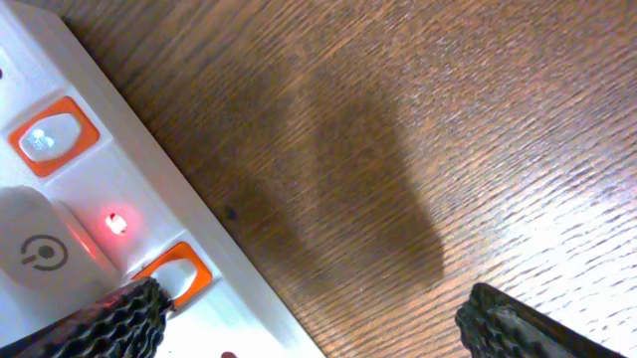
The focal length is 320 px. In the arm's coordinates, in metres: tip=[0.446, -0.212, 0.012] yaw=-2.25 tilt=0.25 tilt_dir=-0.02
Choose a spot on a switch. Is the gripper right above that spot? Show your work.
Switch: at (179, 273)
Spot straight below the gripper: (324, 264)
Gap right in the image ≈ -0.040 m
Gap up in the image ≈ 0.006 m, after correcting for the viewing angle (in raw pixels, the point is below the landing spot)
Image right, in the arm's axes = (cos(yaw), sin(yaw)) = (cos(-2.25), sin(-2.25)) = (-0.628, -0.778)
Image up, in the arm's axes = (-sin(yaw), cos(yaw)) = (0.778, -0.628)
Move = gap right × image right + gap up × image up = -0.040 × (-0.628, -0.778) + 0.006 × (0.778, -0.628) = (0.030, 0.027) m
Goal = tip + move = (0.446, -0.212) + (0.030, 0.027) = (0.476, -0.185) m
Distance to move = √(0.030² + 0.027²) = 0.040 m
Lined up (within 0.02 m)? 0.040 ≥ 0.02, so no
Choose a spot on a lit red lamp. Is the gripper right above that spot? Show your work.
Lit red lamp: at (117, 223)
Spot straight below the gripper: (324, 264)
Gap right in the image ≈ -0.057 m
Gap up in the image ≈ 0.022 m
Image right, in the arm's axes = (cos(yaw), sin(yaw)) = (cos(-2.25), sin(-2.25)) = (-0.628, -0.778)
Image up, in the arm's axes = (-sin(yaw), cos(yaw)) = (0.778, -0.628)
Move = gap right × image right + gap up × image up = -0.057 × (-0.628, -0.778) + 0.022 × (0.778, -0.628) = (0.053, 0.031) m
Goal = tip + move = (0.446, -0.212) + (0.053, 0.031) = (0.499, -0.181) m
Distance to move = √(0.053² + 0.031²) = 0.061 m
Lined up (within 0.02 m)? 0.061 ≥ 0.02, so no
